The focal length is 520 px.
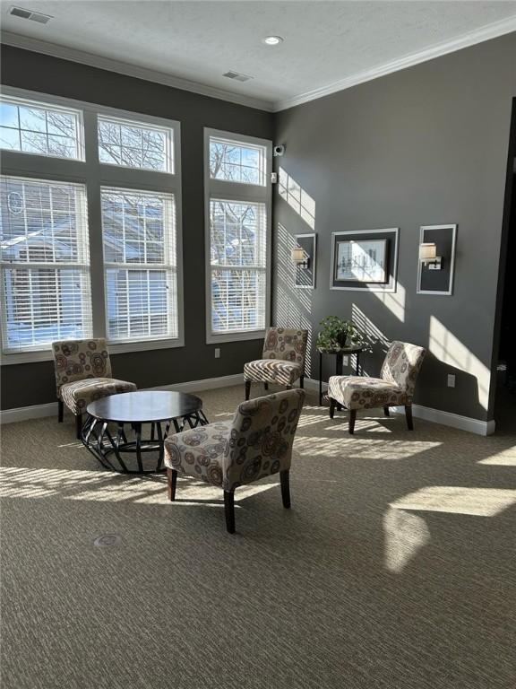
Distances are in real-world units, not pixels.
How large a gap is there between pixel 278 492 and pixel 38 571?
157cm

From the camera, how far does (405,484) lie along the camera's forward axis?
3.69 m

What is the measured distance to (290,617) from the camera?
230cm

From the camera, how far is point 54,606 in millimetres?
2355

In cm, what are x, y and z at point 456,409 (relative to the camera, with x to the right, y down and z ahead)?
(192, 63, 498)

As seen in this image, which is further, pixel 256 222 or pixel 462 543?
pixel 256 222

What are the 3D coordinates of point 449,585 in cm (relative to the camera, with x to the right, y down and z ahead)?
(94, 118, 254)

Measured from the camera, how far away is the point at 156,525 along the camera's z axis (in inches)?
122

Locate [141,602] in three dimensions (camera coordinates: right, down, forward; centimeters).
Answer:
(-54, 119, 239)

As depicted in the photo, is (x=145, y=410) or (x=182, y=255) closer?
(x=145, y=410)

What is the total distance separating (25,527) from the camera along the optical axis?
305 cm

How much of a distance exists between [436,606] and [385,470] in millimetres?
1602

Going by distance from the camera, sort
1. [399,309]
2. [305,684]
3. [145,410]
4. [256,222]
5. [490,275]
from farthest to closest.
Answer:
[256,222], [399,309], [490,275], [145,410], [305,684]

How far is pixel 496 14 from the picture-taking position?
413cm

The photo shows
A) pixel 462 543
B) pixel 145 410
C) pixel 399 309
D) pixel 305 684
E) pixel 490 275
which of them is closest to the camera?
pixel 305 684

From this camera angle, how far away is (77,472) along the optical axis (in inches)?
152

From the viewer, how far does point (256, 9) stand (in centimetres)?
406

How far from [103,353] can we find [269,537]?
2.92 metres

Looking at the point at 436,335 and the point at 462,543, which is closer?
the point at 462,543

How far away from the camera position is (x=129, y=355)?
5.74 m

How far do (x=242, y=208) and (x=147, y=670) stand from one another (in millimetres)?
5446

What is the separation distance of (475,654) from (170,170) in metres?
5.27

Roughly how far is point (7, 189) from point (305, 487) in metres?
3.80
